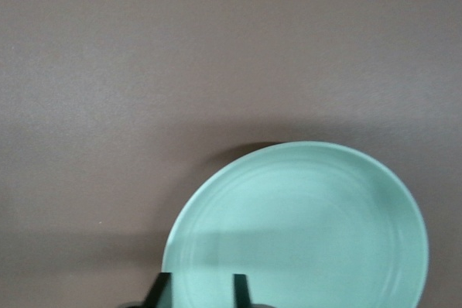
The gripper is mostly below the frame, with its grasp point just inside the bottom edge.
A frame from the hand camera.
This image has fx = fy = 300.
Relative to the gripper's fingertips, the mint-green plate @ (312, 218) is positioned 82 millimeters right, 33 millimeters up and 74 millimeters forward.
